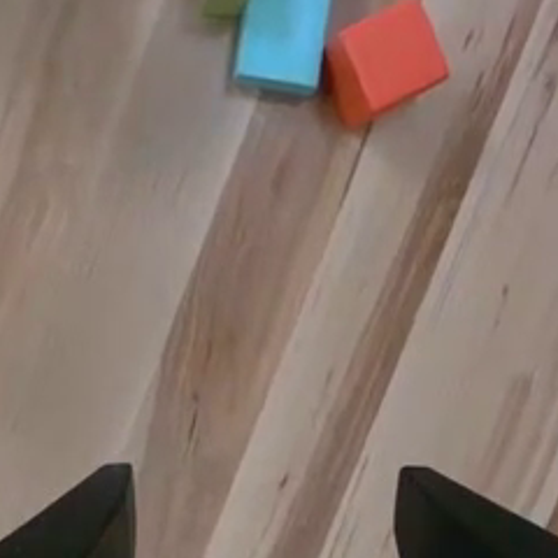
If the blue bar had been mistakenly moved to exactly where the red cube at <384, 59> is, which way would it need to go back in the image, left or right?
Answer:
left
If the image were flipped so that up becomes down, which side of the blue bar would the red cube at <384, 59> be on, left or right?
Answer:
right
